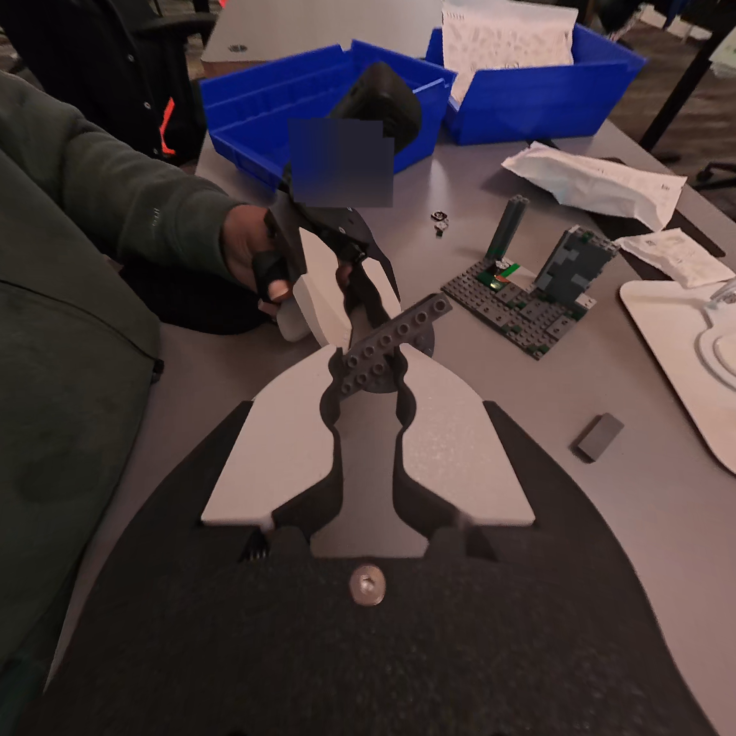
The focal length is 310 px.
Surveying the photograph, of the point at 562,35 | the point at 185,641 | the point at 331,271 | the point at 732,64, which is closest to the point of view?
the point at 185,641

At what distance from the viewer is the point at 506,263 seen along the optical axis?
0.369 meters

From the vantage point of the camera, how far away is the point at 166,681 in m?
0.040

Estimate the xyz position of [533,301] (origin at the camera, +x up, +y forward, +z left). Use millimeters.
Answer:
(73, 336, -181)

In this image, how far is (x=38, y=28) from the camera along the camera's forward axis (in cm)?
75.9

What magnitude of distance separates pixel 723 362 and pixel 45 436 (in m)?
0.547

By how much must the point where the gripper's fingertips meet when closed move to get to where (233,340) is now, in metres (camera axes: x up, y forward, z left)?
(0.019, 0.168, 0.136)

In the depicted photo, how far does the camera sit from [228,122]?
0.447m

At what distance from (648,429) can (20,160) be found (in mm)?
579

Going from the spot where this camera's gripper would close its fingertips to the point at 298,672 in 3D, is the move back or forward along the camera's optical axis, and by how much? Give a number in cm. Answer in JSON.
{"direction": "back", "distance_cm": 10.3}

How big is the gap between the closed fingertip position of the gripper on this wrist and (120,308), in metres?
0.236

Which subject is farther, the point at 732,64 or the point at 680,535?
the point at 732,64

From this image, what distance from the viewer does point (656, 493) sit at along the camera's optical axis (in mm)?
241

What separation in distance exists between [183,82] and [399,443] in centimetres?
134.6

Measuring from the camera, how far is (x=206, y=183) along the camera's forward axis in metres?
0.288

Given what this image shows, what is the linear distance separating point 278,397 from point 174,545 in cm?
4.5

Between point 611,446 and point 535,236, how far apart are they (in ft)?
0.931

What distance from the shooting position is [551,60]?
573mm

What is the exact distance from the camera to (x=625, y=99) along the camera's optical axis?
2.463 metres

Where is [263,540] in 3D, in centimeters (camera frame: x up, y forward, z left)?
(-3.5, 6.3, 2.2)

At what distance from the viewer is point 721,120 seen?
231.6 cm

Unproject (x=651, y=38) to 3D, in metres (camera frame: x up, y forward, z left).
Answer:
(3.561, 3.337, -3.059)

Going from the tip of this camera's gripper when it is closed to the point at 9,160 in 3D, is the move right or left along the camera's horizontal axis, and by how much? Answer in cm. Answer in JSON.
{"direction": "left", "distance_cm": 24.3}

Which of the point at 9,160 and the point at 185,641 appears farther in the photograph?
the point at 9,160

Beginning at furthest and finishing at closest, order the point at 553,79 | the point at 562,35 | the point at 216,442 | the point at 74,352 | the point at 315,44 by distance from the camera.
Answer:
1. the point at 315,44
2. the point at 562,35
3. the point at 553,79
4. the point at 74,352
5. the point at 216,442

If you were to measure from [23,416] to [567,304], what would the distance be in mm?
453

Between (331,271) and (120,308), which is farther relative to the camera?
(120,308)
